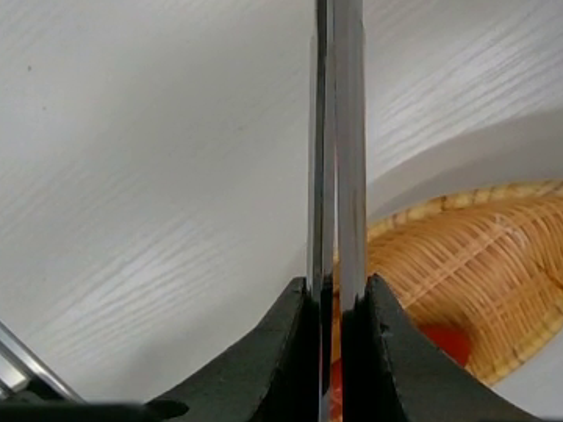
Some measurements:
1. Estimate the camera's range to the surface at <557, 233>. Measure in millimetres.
265 millimetres
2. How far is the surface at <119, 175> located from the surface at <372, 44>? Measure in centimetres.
15 centimetres
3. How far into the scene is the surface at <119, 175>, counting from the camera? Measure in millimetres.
336 millimetres
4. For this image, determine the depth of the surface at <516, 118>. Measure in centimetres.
26 centimetres
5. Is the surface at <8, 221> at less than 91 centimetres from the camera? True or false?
True
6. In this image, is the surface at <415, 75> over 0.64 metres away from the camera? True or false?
False
